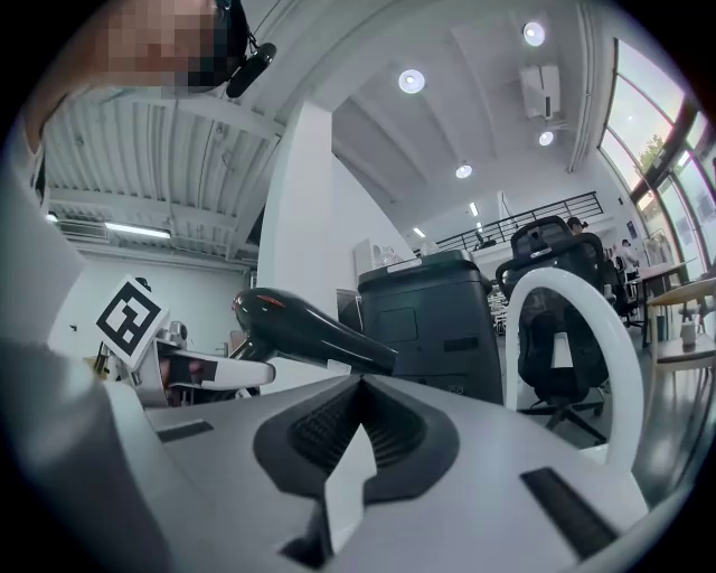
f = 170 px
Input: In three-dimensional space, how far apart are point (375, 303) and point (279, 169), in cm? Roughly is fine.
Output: Measured in 3D, the distance from point (375, 303) to point (279, 169) is 78cm.
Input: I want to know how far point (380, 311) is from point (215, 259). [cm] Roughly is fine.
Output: From point (380, 311) to point (215, 259) it is 427cm.
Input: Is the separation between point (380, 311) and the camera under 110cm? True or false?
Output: True.
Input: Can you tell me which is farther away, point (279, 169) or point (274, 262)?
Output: Of point (279, 169) and point (274, 262), the one farther from the camera is point (279, 169).
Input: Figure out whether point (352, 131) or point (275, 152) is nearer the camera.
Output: In this photo, of point (275, 152) and point (352, 131), the one closer to the camera is point (275, 152).
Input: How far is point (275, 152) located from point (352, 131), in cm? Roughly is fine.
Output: distance from point (275, 152) to point (352, 131) is roughly 376cm
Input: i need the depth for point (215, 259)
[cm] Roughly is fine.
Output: Point (215, 259) sits 314cm from the camera.
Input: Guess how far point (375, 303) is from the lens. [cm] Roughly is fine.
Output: Relative to the camera, point (375, 303) sits at a depth of 71cm.
